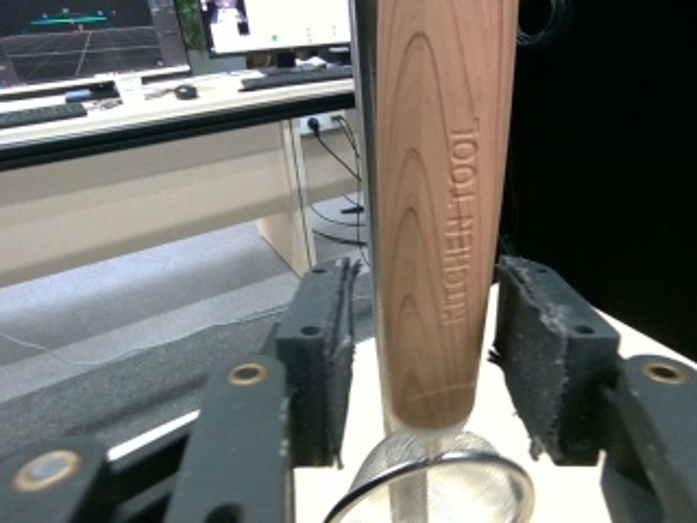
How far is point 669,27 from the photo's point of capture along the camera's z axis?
28.86 inches

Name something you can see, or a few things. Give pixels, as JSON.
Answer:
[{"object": "wire mesh ring", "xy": [432, 480]}]

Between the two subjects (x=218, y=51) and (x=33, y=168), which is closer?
(x=33, y=168)

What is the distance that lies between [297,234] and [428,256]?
1.783m

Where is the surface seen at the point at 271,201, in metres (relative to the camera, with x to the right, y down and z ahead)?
(-0.269, -0.212, 1.703)

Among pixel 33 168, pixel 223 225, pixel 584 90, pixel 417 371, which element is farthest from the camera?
pixel 223 225

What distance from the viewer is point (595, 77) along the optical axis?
2.838 ft

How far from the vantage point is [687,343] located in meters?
0.841

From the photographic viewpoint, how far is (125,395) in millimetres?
1474

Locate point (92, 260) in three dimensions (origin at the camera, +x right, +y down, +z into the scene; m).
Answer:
(-0.792, -0.003, 1.537)

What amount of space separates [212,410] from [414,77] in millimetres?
61

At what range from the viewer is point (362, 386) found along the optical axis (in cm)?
51.0

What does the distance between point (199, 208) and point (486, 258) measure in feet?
5.269

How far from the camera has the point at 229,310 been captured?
5.997ft

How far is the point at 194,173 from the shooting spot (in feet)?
5.088

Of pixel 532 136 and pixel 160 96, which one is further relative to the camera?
pixel 160 96

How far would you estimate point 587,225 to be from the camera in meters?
0.969
